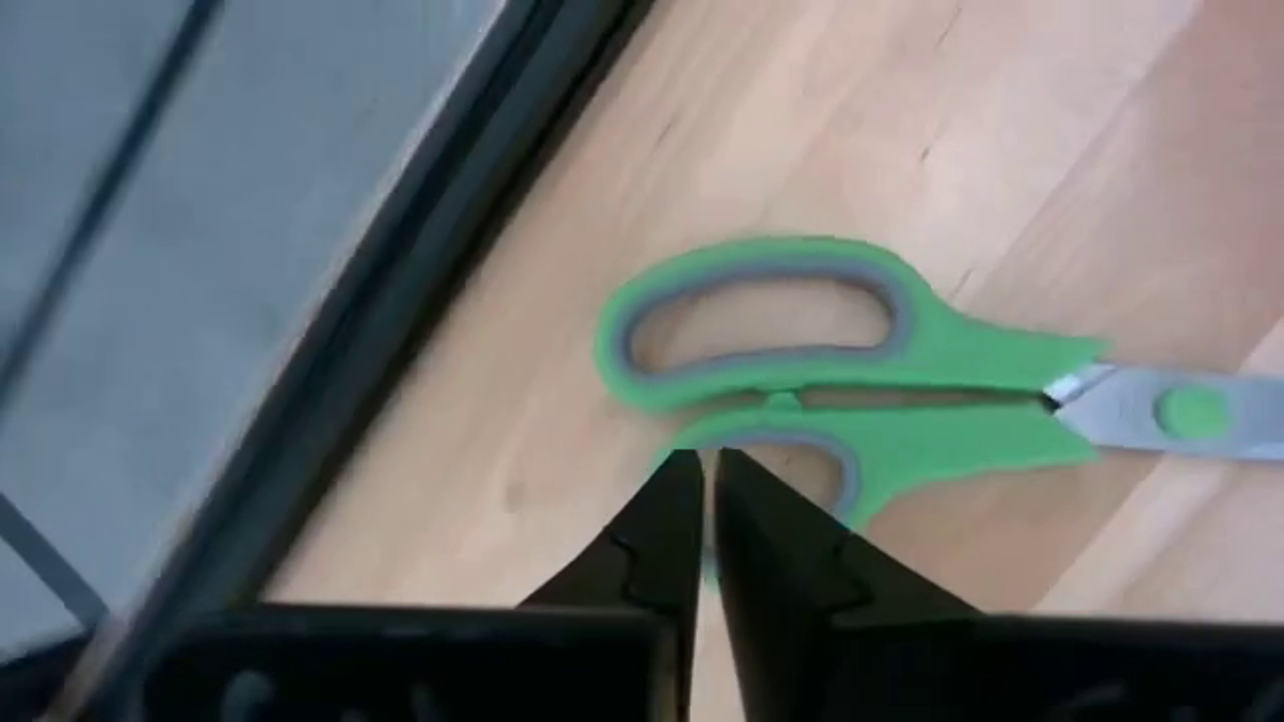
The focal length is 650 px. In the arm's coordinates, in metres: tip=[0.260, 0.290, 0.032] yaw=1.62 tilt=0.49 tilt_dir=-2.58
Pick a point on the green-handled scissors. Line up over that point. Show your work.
Green-handled scissors: pixel (805, 382)
Going straight down, the gripper lands at: (738, 464)
Error right in the image ≈ 0.016 m
Error up in the image ≈ 0.018 m
Image right, in the arm's axes = (cos(yaw), sin(yaw)) = (cos(1.62), sin(1.62)) = (-0.049, 0.999)
Image up, in the arm's axes = (-sin(yaw), cos(yaw)) = (-0.999, -0.049)
Move = error right × image right + error up × image up = 0.016 × (-0.049, 0.999) + 0.018 × (-0.999, -0.049) = (-0.019, 0.015) m
Target = tip + move = (0.260, 0.290) + (-0.019, 0.015) = (0.241, 0.305) m
Length of the move = √((-0.019)² + 0.015²) = 0.024 m
Lined up before the move (within 0.02 m)? 0.024 ≥ 0.02, so no
